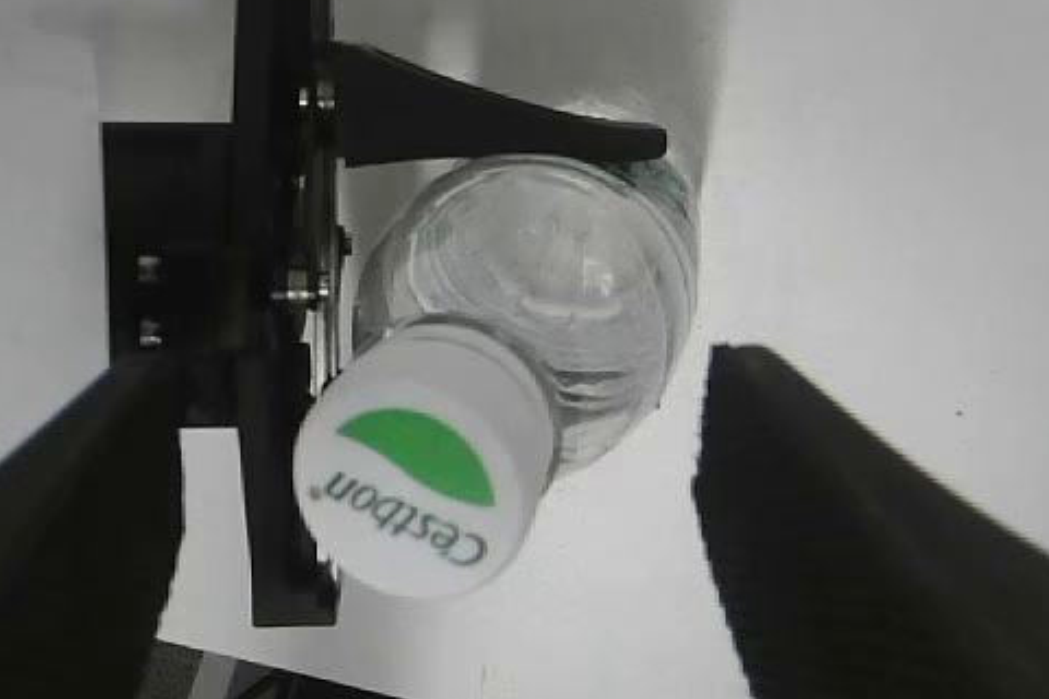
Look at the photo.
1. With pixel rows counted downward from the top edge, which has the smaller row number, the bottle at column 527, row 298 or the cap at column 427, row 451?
The bottle
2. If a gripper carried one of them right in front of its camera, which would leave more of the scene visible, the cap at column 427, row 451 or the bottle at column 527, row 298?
The cap
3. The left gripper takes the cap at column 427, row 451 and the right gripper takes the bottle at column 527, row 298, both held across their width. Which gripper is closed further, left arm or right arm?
Left arm
